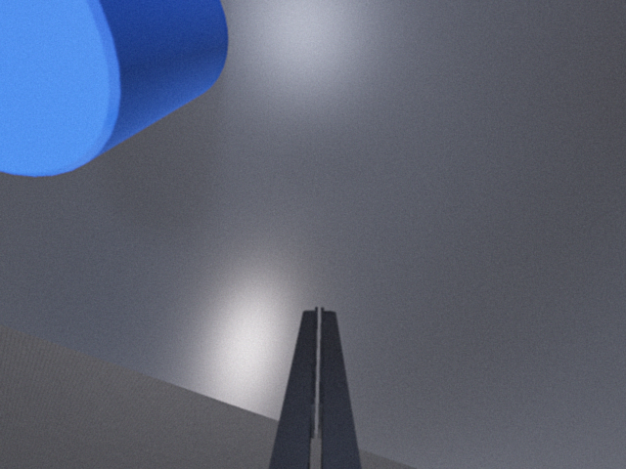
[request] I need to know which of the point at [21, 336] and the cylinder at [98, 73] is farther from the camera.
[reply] The point at [21, 336].
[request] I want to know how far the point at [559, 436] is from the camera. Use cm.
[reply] ~24.9cm.
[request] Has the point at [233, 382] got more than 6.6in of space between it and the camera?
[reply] Yes.
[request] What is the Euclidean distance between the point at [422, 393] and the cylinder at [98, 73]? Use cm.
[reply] ~24.3cm.
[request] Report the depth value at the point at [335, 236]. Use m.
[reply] ~0.147m.
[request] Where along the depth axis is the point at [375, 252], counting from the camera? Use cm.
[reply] ~15.1cm.
